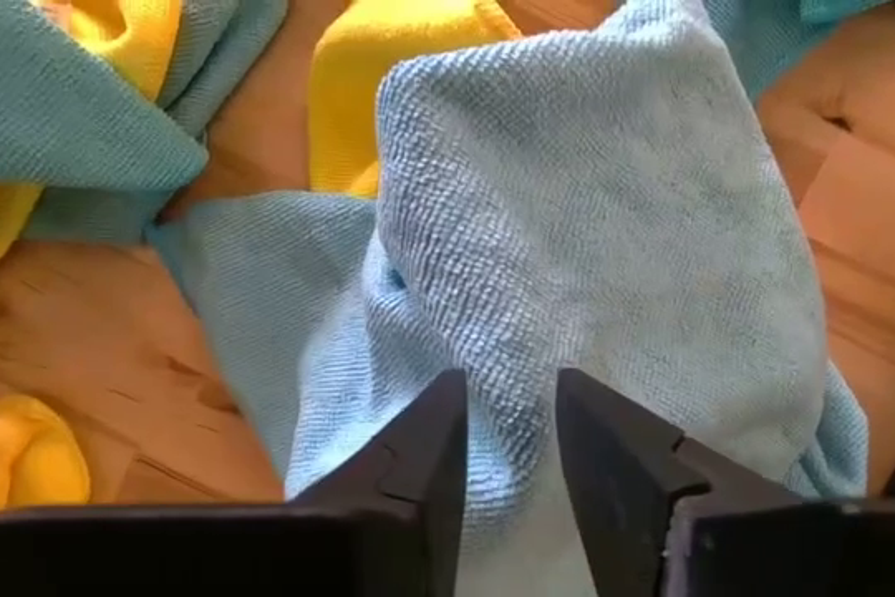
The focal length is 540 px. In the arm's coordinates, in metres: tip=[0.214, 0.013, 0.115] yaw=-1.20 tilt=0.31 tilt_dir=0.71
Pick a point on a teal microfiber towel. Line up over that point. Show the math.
Teal microfiber towel: at (577, 239)
Spot straight below the gripper: (520, 387)
Error right in the image ≈ 0.013 m
Error up in the image ≈ 0.031 m
Image right, in the arm's axes = (cos(yaw), sin(yaw)) = (cos(-1.20), sin(-1.20)) = (0.362, -0.932)
Image up, in the arm's axes = (-sin(yaw), cos(yaw)) = (0.932, 0.362)
Move = error right × image right + error up × image up = 0.013 × (0.362, -0.932) + 0.031 × (0.932, 0.362) = (0.034, -0.001) m
New position = tip + move = (0.214, 0.013) + (0.034, -0.001) = (0.248, 0.012) m
Length of the move = √(0.034² + (-0.001)²) = 0.034 m
Lined up before moving (within 0.02 m)? 0.034 ≥ 0.02, so no
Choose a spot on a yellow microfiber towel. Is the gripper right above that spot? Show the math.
Yellow microfiber towel: at (385, 32)
Spot straight below the gripper: (520, 387)
Error right in the image ≈ -0.051 m
Error up in the image ≈ 0.111 m
Image right, in the arm's axes = (cos(yaw), sin(yaw)) = (cos(-1.20), sin(-1.20)) = (0.362, -0.932)
Image up, in the arm's axes = (-sin(yaw), cos(yaw)) = (0.932, 0.362)
Move = error right × image right + error up × image up = -0.051 × (0.362, -0.932) + 0.111 × (0.932, 0.362) = (0.085, 0.088) m
New position = tip + move = (0.214, 0.013) + (0.085, 0.088) = (0.299, 0.101) m
Length of the move = √(0.085² + 0.088²) = 0.122 m
Lined up (within 0.02 m)? 0.122 ≥ 0.02, so no
